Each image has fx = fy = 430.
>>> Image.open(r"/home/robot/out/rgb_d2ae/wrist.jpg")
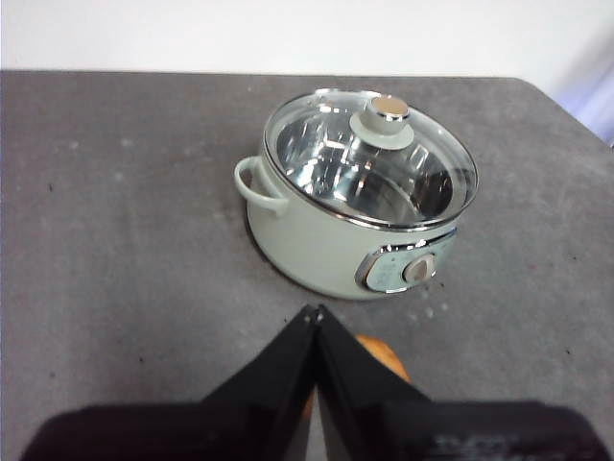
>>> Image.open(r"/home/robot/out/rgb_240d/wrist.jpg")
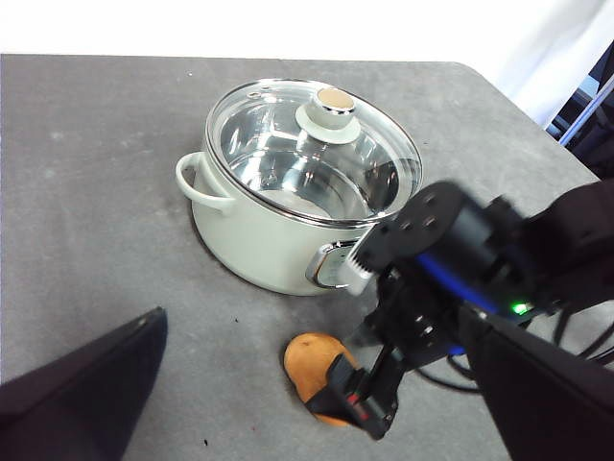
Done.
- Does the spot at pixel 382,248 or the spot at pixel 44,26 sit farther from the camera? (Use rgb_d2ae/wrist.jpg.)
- The spot at pixel 44,26
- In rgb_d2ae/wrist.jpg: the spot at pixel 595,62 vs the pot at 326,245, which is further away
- The spot at pixel 595,62
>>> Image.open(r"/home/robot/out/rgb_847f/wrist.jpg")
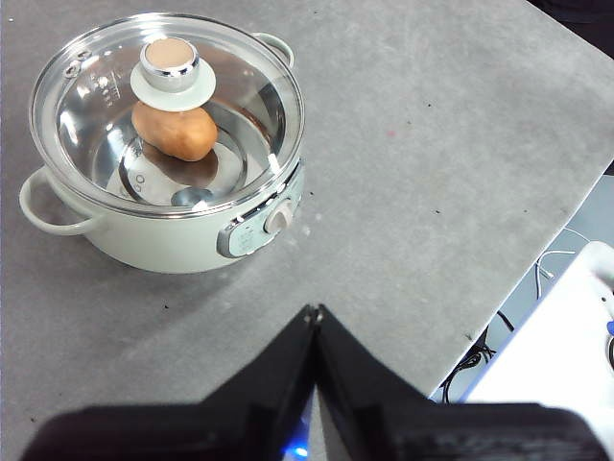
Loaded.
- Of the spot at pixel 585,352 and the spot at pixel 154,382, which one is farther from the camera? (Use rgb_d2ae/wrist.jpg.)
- The spot at pixel 585,352
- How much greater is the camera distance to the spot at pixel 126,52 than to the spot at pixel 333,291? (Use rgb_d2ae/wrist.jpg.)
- About 25.5 centimetres
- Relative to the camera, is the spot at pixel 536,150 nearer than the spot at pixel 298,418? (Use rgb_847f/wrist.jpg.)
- No
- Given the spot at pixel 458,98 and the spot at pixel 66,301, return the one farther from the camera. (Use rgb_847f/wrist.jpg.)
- The spot at pixel 458,98
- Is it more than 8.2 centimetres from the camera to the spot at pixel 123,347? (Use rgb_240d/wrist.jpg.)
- Yes
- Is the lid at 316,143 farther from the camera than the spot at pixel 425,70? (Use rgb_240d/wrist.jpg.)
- No
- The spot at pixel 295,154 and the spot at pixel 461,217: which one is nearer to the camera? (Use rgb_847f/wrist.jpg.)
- The spot at pixel 295,154
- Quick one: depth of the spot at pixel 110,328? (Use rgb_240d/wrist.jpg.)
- About 42.2 centimetres
